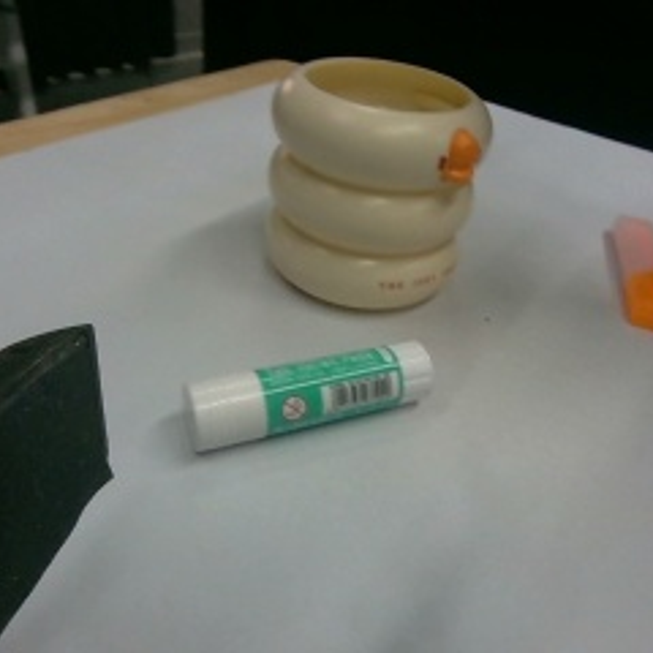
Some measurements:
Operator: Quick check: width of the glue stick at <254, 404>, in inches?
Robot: 1.0
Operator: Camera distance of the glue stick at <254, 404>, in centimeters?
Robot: 21.0
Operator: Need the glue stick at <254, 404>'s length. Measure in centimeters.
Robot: 9.6
